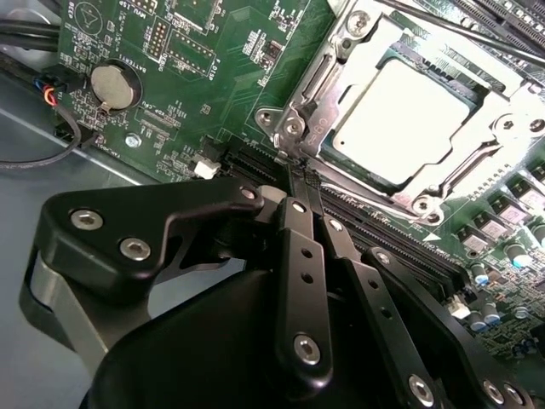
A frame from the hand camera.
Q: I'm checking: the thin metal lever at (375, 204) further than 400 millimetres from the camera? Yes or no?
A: No.
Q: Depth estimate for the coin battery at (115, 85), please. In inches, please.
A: Somewhere near 5.8 inches.
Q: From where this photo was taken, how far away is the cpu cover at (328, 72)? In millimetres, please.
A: I'd estimate 130 millimetres.
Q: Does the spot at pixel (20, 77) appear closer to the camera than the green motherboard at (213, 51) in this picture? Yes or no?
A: No.
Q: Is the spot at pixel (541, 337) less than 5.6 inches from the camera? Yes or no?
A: No.
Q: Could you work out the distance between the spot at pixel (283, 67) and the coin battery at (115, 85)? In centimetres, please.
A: Around 7.5 centimetres, point to point.
